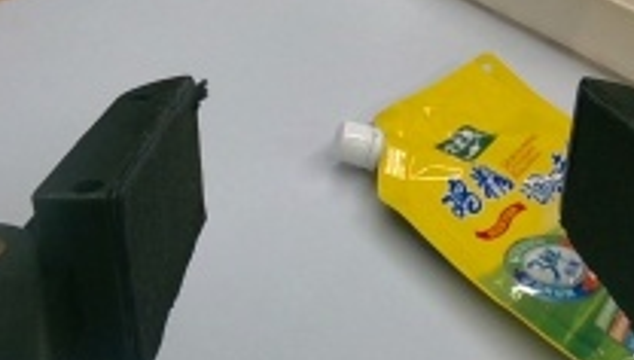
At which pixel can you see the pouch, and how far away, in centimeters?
[522,233], 30.6 centimeters

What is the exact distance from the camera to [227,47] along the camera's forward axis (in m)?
0.398

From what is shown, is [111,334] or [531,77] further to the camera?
[531,77]

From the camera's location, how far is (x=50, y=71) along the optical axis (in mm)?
360

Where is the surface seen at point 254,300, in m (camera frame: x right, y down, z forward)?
(-0.025, 0.049, 0.274)

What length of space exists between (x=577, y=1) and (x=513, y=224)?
0.187 metres

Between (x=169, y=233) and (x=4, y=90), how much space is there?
0.964 ft

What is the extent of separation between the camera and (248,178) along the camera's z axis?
0.324 meters

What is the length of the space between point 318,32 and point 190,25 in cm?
8.0

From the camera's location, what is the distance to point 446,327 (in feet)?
0.912

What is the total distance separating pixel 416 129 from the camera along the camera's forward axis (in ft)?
1.168

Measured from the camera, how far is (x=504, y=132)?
35.9cm

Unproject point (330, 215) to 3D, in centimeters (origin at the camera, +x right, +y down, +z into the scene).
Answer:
(0.7, 1.6, 31.4)

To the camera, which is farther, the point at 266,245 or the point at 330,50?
the point at 330,50

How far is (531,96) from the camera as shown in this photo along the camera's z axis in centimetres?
38.8

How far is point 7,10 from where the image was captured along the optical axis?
15.57 inches

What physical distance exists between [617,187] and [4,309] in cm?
8.0
